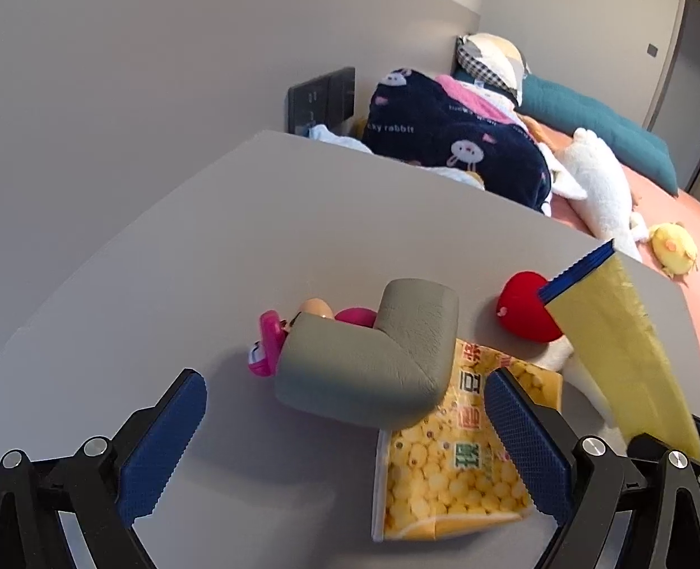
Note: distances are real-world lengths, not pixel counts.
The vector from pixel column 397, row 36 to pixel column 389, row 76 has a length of 0.25 m.
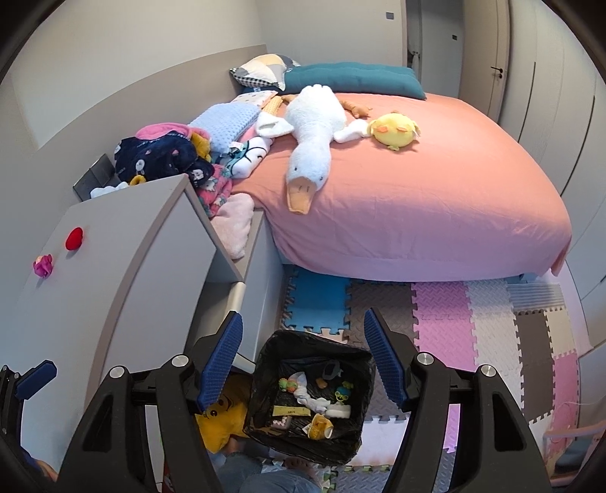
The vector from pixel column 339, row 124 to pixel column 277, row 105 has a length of 0.62 m.
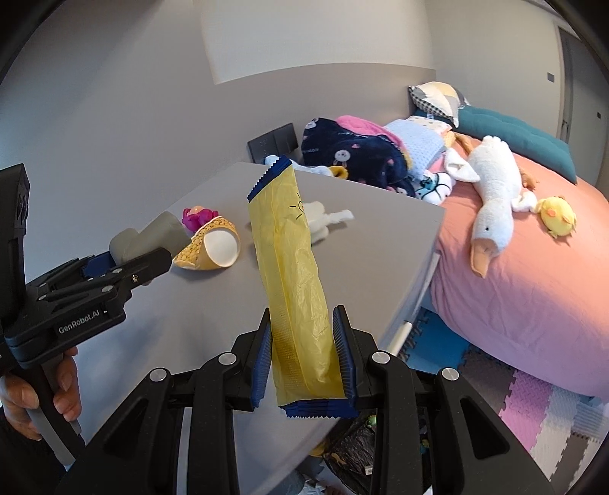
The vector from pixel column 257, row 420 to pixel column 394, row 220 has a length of 0.28 m.
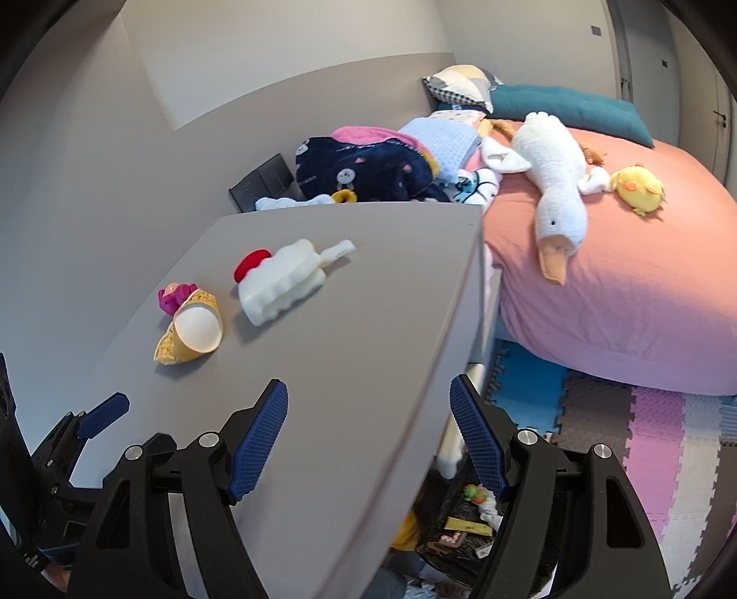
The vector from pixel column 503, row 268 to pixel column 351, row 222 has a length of 0.47 m.
